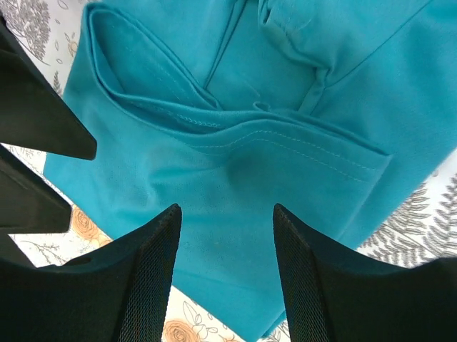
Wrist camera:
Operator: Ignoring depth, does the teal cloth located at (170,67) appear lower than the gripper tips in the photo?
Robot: No.
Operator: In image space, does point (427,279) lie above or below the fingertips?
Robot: Below.
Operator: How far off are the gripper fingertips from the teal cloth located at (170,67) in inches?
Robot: Roughly 4.1 inches.
